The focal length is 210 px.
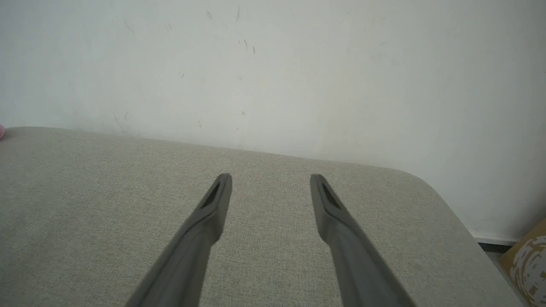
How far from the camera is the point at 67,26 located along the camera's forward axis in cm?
45.1

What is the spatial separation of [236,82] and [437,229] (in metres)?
0.47

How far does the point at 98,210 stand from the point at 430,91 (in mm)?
646

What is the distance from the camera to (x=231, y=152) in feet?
1.48

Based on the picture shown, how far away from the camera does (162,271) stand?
0.06 metres

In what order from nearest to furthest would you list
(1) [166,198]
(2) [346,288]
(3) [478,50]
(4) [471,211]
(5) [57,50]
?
1. (2) [346,288]
2. (1) [166,198]
3. (3) [478,50]
4. (5) [57,50]
5. (4) [471,211]

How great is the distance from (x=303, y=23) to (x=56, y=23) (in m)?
0.56

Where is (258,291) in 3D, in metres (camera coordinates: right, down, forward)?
(-0.014, 0.142, 0.213)

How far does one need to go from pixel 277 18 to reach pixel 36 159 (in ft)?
1.74

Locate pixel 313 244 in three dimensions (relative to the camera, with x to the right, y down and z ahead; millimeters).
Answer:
(52, 117, 267)

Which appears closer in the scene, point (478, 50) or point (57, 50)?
point (478, 50)

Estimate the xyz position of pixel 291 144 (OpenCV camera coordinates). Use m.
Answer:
(0.050, -0.020, 0.556)

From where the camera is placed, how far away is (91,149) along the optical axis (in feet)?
1.37

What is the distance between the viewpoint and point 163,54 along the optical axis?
465 millimetres

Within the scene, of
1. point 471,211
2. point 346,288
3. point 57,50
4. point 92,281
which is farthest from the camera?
point 471,211

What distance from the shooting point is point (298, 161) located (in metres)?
0.44

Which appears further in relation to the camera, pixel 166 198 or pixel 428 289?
pixel 166 198

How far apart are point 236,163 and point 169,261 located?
35.8 cm

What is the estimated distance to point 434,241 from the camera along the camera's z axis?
11.38 inches

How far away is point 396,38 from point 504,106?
0.31m

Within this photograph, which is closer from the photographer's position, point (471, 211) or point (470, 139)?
point (470, 139)

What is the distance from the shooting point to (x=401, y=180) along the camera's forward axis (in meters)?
0.42

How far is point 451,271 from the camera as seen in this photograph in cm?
24.7
